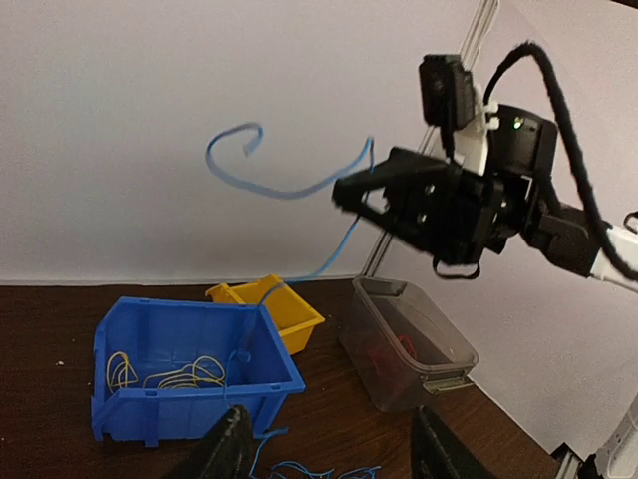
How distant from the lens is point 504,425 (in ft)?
1.828

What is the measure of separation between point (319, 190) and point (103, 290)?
1.606 feet

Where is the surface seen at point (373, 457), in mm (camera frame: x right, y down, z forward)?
(66, 299, 418)

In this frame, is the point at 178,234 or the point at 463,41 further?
the point at 463,41

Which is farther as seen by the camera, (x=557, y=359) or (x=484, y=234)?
(x=557, y=359)

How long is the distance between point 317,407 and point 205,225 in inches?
15.31

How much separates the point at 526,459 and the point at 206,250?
760mm

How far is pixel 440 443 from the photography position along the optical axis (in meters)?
0.068

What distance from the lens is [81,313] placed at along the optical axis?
0.433 meters

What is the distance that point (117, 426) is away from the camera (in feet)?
0.917

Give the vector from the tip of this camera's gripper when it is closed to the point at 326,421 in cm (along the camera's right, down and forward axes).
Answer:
(-0.3, 20.2, 36.2)

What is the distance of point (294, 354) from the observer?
0.564m

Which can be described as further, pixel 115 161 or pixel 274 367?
pixel 115 161

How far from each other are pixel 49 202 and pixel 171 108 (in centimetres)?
25.7

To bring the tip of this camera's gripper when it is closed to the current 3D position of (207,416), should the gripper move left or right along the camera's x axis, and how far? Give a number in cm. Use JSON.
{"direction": "left", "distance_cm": 13.6}

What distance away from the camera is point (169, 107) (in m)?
0.464

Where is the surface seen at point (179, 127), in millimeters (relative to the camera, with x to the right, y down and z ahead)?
(-243, -201, 491)

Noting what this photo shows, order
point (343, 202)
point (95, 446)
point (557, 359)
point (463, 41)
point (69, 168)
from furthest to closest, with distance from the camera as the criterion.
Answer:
1. point (463, 41)
2. point (557, 359)
3. point (69, 168)
4. point (95, 446)
5. point (343, 202)

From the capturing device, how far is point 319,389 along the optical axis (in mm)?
511

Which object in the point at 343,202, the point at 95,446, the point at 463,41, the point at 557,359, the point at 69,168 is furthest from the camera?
the point at 463,41

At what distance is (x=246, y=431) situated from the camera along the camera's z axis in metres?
0.086

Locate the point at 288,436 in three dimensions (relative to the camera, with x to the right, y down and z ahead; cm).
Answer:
(-5.3, 25.5, 40.8)

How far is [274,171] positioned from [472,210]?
498 millimetres

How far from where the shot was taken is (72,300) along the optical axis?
1.452ft

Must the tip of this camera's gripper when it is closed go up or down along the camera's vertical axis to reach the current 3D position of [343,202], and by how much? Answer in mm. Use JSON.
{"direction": "up", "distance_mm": 82}

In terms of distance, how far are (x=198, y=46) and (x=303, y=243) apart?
49.4 cm

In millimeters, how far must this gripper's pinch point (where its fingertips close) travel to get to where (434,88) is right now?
201
